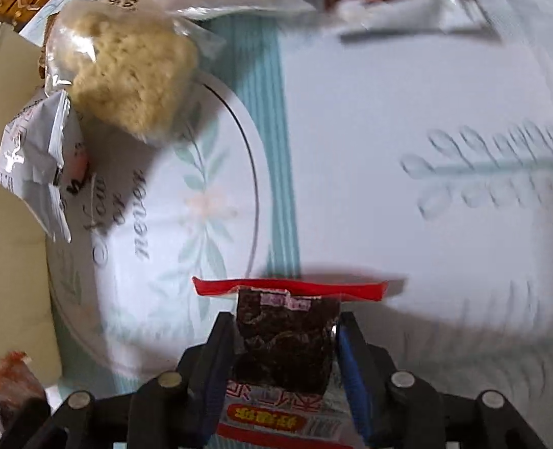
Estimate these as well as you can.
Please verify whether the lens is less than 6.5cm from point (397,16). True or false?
False.
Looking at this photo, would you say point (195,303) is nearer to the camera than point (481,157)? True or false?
False.
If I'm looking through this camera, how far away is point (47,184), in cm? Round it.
14cm.
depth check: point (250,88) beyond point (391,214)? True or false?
True.
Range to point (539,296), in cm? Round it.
10cm.
